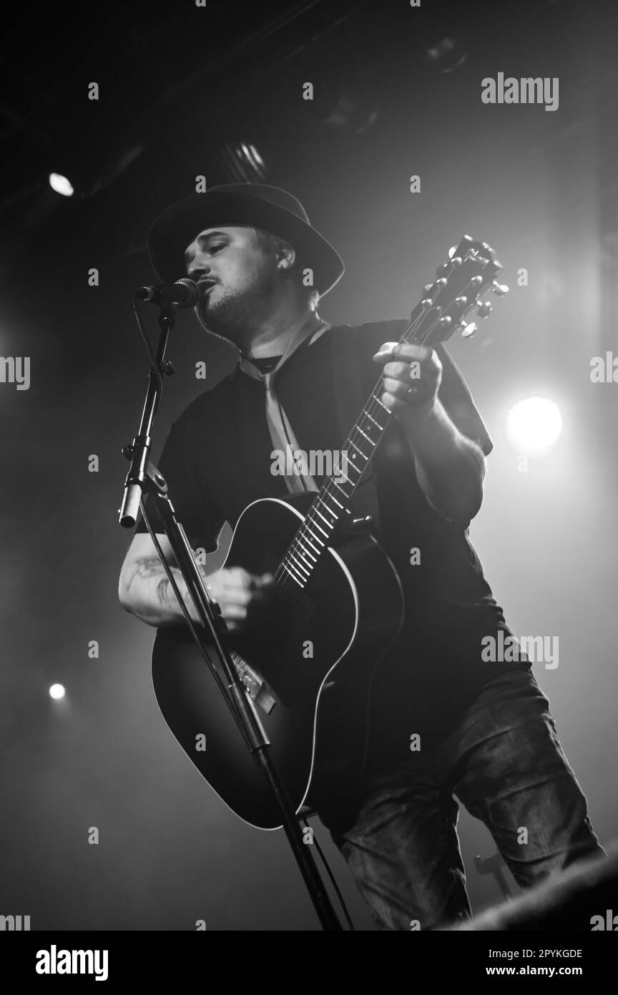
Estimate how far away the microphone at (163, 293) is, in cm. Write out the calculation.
Edges: (135, 293), (198, 293)
True span across the line of sight: about 15.8 cm
Apparent span = 198 - 135 = 63 px
Focal length: about 720 px
Distance = focal length * true span / apparent span = 720 * 15.8 / 63 = 180.6 cm
